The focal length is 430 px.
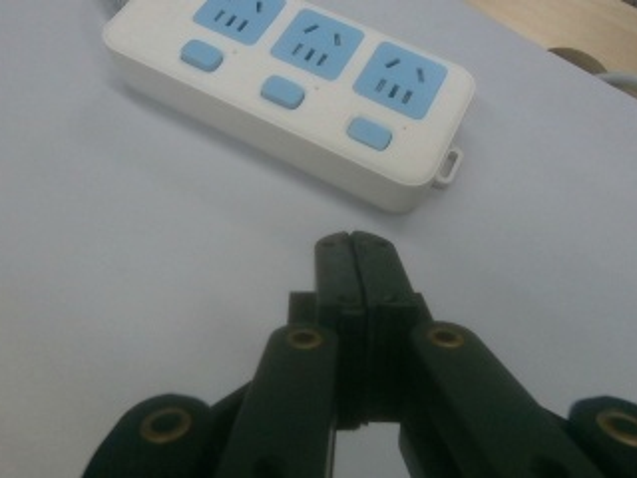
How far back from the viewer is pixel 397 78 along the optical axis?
19.6 centimetres

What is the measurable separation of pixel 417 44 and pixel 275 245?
14.3 cm

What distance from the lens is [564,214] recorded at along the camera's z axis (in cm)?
21.0

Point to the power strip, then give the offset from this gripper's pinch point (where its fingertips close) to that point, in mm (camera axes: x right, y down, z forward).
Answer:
(289, 94), offset (-20, -69, 75)

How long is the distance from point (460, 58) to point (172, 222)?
7.05 inches

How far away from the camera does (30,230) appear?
19.2 cm

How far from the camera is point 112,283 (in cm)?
18.5

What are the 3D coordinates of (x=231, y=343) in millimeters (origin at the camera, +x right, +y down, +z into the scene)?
(-36, 43, 179)

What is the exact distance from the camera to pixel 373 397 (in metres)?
0.08

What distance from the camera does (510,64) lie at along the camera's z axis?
24.2 centimetres

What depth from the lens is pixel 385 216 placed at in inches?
8.04

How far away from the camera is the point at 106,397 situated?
16.9cm

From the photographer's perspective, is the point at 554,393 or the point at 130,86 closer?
the point at 554,393

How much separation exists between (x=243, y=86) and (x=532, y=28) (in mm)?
208

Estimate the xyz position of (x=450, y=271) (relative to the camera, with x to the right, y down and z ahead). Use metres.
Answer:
(0.060, 0.015, 0.196)

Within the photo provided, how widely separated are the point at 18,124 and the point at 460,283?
0.743ft

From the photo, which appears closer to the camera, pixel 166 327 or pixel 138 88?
pixel 166 327
